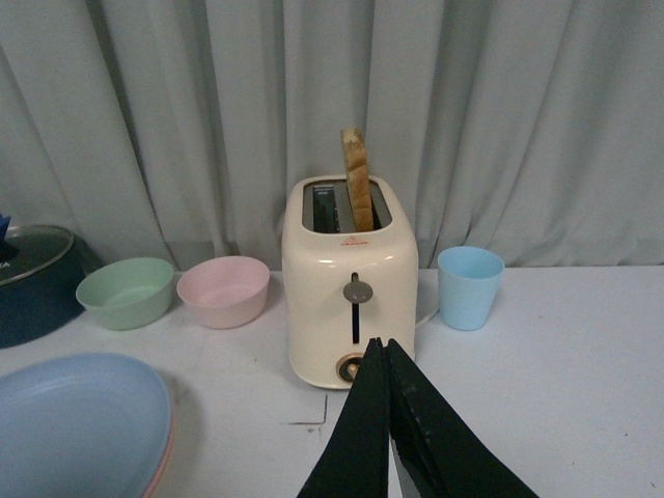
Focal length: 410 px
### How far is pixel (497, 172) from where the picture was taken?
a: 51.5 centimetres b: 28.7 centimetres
a

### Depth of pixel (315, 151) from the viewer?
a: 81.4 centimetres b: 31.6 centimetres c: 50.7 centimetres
c

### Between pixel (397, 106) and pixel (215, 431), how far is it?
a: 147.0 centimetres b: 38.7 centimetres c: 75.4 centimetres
b

